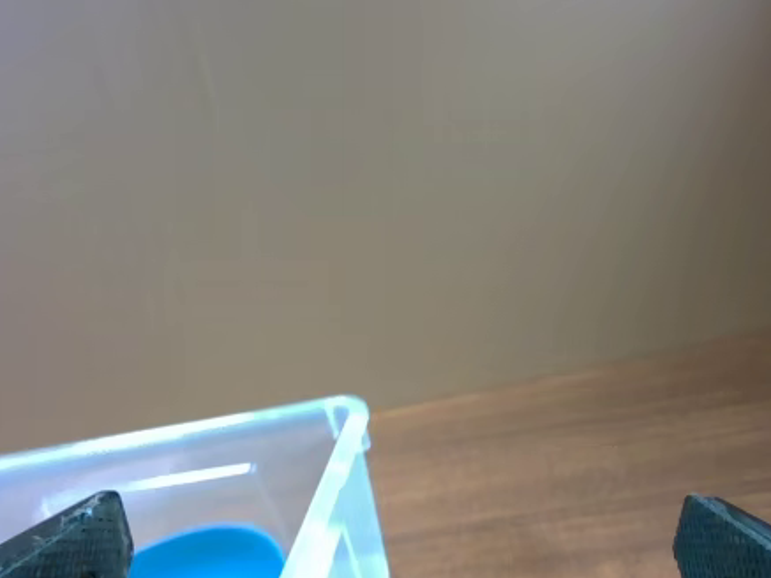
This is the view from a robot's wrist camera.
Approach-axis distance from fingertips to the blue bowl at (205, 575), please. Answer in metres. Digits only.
0.205
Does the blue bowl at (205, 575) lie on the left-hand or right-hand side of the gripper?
left
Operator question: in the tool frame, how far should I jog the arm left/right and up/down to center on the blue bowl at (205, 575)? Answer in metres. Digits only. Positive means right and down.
-0.147, 0.254
